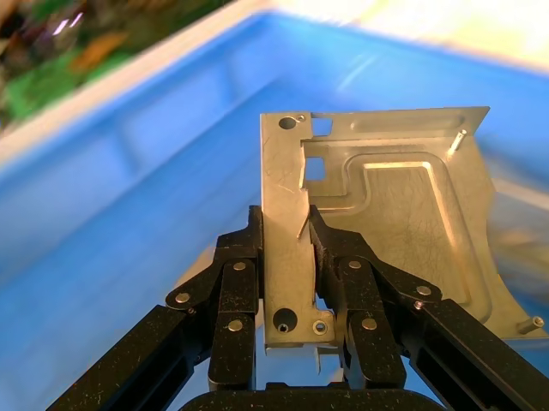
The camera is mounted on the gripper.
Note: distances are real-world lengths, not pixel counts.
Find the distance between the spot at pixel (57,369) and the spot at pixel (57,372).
0.2 centimetres.
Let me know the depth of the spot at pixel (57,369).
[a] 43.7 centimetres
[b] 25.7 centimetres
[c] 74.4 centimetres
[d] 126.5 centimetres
b
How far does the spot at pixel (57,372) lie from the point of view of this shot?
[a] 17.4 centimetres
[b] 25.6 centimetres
b
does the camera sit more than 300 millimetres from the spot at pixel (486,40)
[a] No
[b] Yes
b
